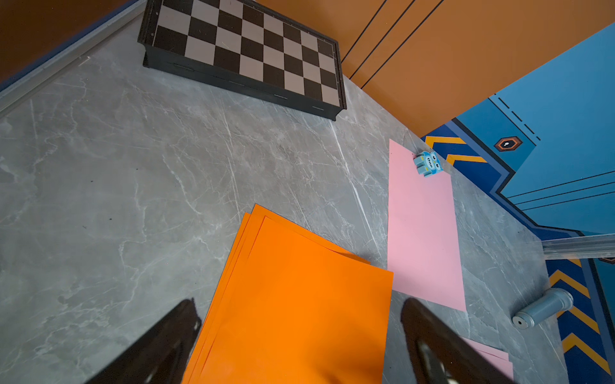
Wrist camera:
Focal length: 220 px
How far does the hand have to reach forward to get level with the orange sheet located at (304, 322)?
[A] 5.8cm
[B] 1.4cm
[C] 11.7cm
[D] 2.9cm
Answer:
C
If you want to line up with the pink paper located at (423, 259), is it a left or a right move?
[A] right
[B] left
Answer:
A
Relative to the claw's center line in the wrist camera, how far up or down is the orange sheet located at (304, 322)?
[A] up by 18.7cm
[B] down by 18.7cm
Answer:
B
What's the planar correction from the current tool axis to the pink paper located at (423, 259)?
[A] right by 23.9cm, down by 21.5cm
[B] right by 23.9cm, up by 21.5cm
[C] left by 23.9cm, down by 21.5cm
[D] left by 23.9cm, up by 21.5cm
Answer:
A
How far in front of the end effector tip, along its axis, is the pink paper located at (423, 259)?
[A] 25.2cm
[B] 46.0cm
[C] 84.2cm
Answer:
A
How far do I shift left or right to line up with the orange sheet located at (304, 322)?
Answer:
right by 0.5cm
